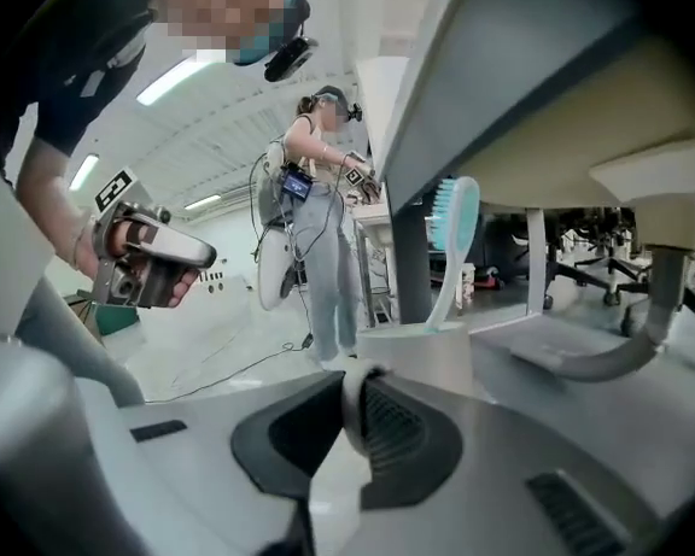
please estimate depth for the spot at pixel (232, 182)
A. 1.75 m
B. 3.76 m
B. 3.76 m
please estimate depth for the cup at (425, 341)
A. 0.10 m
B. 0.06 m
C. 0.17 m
A. 0.10 m
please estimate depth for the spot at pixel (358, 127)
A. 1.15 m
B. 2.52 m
B. 2.52 m
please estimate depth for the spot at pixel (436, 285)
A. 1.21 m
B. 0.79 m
A. 1.21 m
